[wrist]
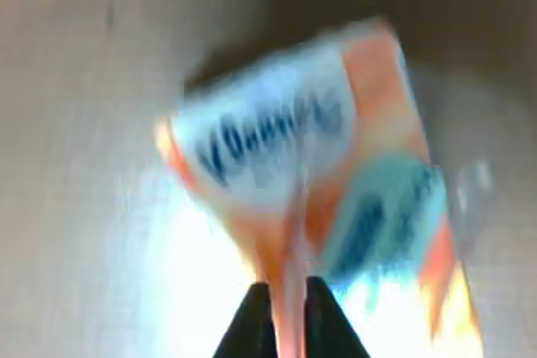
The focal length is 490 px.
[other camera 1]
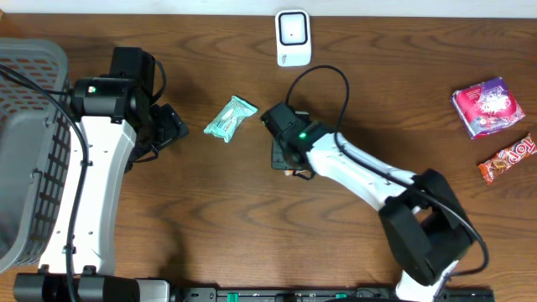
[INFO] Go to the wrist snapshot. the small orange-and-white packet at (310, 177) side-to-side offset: 0.7 centimetres to the right
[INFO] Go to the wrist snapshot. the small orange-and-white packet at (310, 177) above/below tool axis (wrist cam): 2.4 centimetres up
